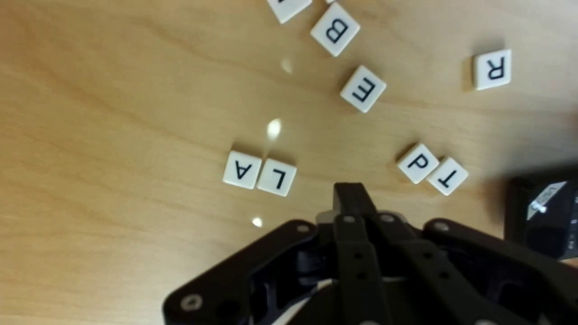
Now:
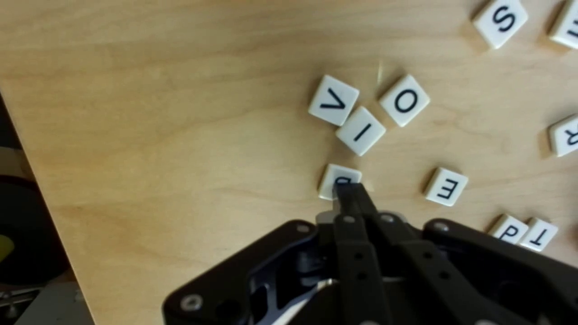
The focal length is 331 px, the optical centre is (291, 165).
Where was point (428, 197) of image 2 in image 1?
[342, 94]
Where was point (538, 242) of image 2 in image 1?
[446, 183]
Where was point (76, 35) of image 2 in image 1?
out of view
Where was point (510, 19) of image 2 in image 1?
out of view
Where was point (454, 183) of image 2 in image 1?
[371, 85]
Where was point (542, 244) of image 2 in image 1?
[450, 186]
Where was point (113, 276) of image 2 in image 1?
[2, 85]
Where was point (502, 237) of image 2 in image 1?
[411, 166]
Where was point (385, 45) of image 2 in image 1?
out of view
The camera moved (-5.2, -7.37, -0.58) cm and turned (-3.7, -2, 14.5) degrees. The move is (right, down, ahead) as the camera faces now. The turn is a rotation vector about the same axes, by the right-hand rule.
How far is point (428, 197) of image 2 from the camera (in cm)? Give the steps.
In image 1: (342, 94)
Lens distortion: small
Without the rotation = (342, 94) rotated by (3.7, 2, -14.5) degrees = (332, 59)
Disparity in y = 59 - 197 = -138 px
Pixels from centre = 59 - 165 = -106 px
Depth = (focal length × move down - pixels from centre × move ahead) / disparity = (331 × (-7.37) - (-106) × (-0.58)) / (-138) = (-2439.47 - 61.48) / (-138) = -2500.95 / (-138) = 18.1 cm
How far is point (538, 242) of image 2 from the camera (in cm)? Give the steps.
In image 1: (446, 183)
Lens distortion: small
Without the rotation = (446, 183) rotated by (3.7, 2, -14.5) degrees = (457, 120)
Disparity in y = 120 - 242 = -122 px
Pixels from centre = 120 - 165 = -45 px
Depth = (focal length × move down - pixels from centre × move ahead) / disparity = (331 × (-7.37) - (-45) × (-0.58)) / (-122) = (-2439.47 - 26.1) / (-122) = -2465.57 / (-122) = 20.2 cm
